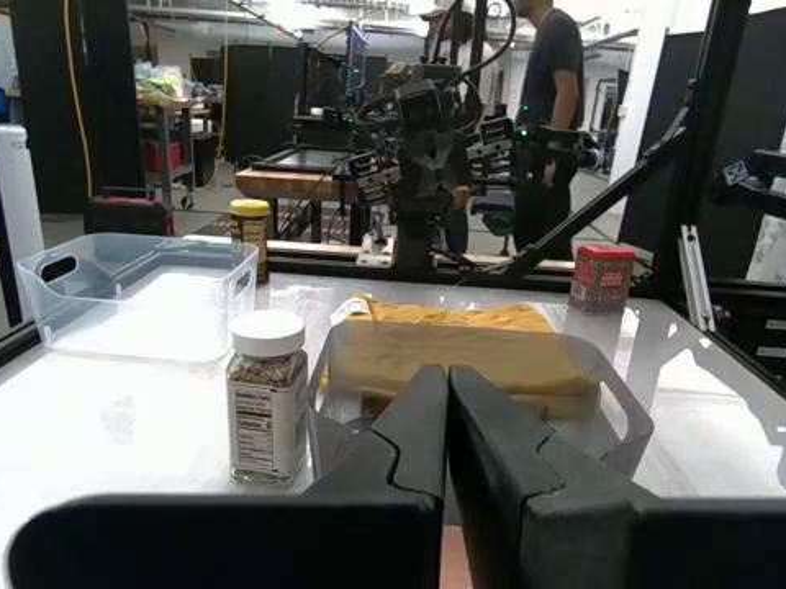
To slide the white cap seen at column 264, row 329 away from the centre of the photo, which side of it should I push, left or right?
right
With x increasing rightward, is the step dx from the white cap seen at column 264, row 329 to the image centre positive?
yes
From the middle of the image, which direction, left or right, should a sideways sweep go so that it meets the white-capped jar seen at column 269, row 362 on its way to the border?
left
